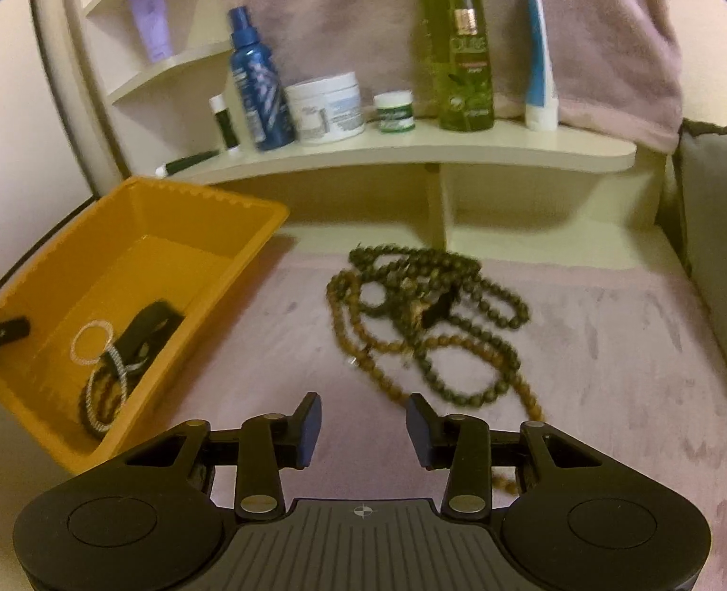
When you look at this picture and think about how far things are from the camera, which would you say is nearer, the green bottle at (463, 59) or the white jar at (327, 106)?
the green bottle
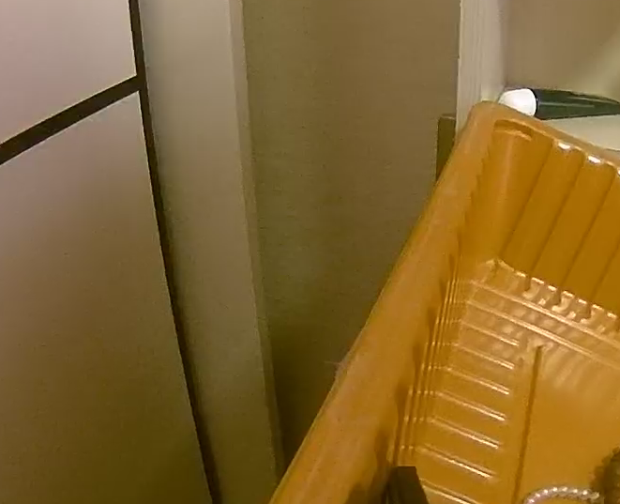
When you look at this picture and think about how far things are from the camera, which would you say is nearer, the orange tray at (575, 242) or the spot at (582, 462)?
the spot at (582, 462)
